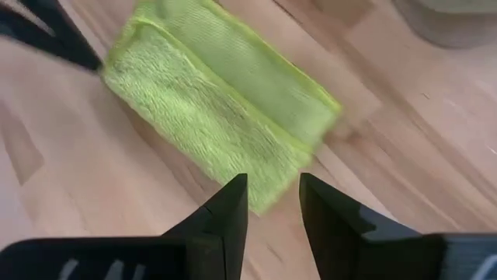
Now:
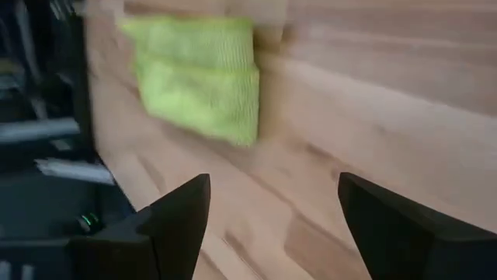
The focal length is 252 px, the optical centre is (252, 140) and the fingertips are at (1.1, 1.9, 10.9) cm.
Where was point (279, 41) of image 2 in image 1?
[342, 138]
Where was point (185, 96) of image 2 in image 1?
[207, 118]
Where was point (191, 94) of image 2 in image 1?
[218, 122]
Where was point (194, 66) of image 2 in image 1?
[249, 101]
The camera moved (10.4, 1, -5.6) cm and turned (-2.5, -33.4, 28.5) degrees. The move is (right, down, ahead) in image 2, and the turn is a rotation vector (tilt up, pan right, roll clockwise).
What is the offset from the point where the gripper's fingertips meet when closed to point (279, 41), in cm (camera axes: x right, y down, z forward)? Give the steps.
Match in image 1: (342, 138)
Lens distortion: small
Without the rotation = (342, 138) rotated by (2.5, 33.4, -28.5) degrees = (553, 7)
Shift in x = 553 - 279 = 274 px
Pixels from centre = 553 - 252 = 301 px
Depth = (focal length × move right - pixels from centre × move ahead) / shift = (252 × 10.4 - 301 × (-5.6)) / 274 = (2620.8 - (-1685.6)) / 274 = 4306.4 / 274 = 15.7 cm
Right of the camera = (x - centre x) × depth / focal length = (279 - 252) × 15.7 / 252 = 1.7 cm
Down from the camera = (y - centre y) × depth / focal length = (41 - 140) × 15.7 / 252 = -6.2 cm
Offset = (right, down, depth) - fingertips = (1.7, -6.2, 15.7) - (1.1, 1.9, 10.9) = (0.6, -8.1, 4.8) cm
Between the fingers? no
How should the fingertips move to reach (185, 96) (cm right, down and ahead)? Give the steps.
Match in image 1: (207, 118)
Lens distortion: small
Without the rotation = (207, 118) rotated by (2.5, 33.4, -28.5) degrees = (345, 93)
Shift in x = 345 - 185 = 160 px
Pixels from centre = 345 - 252 = 93 px
Depth = (focal length × move right - pixels from centre × move ahead) / shift = (252 × 10.4 - 93 × (-5.6)) / 160 = (2620.8 - (-520.8)) / 160 = 3141.6 / 160 = 19.6 cm
Right of the camera = (x - centre x) × depth / focal length = (185 - 252) × 19.6 / 252 = -5.2 cm
Down from the camera = (y - centre y) × depth / focal length = (96 - 140) × 19.6 / 252 = -3.4 cm
Offset = (right, down, depth) - fingertips = (-5.2, -3.4, 19.6) - (1.1, 1.9, 10.9) = (-6.3, -5.3, 8.7) cm
Between the fingers? no
